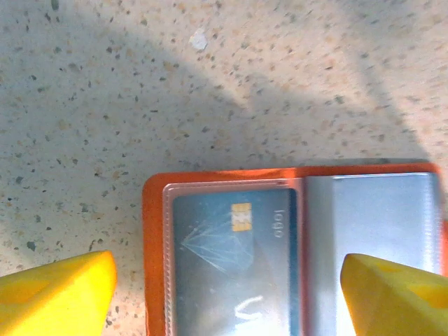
What forward distance along the approach axis separates the fingertips from the card holder at (152, 232) in centimeters? Just the number.

2.4

The blue credit card at (231, 260): how far in front of the fingers, along the direction the hand points in centimeters? Just the number.

2.0

Is the pointing axis of your fingers within 2 cm of the card holder at (152, 232)?

No

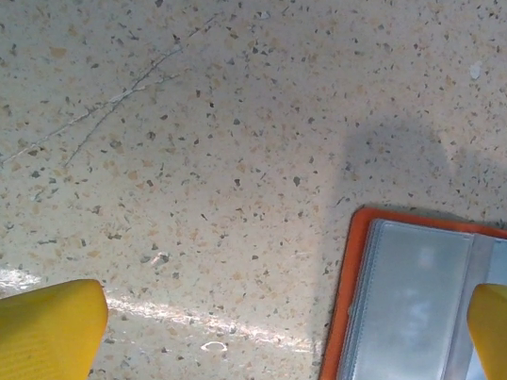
What forward distance along the approach axis separates the fingertips from the card holder at (422, 305) in centimeters? Just the number.

6.7

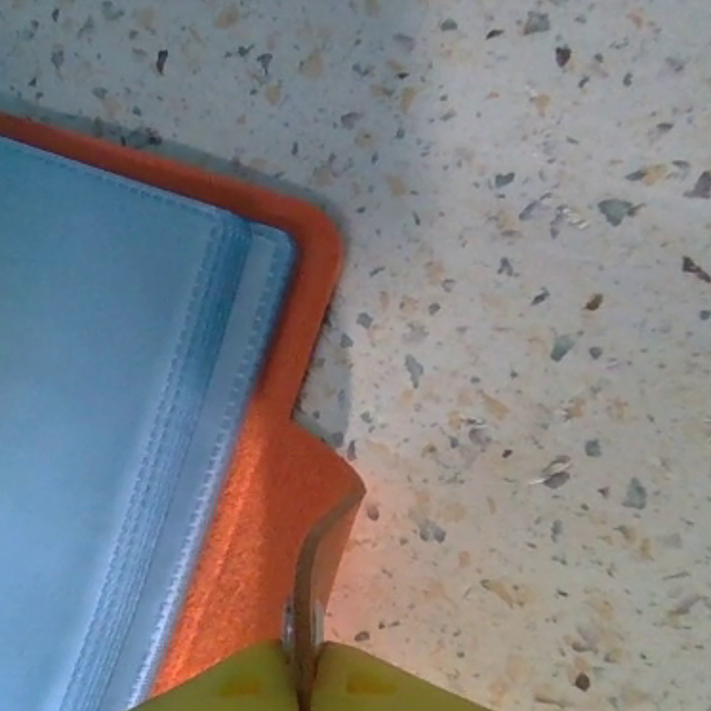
What forward distance along the approach axis separates the fingertips from the grey pockets at (18, 464) in centimeters? Just the number.

3.4

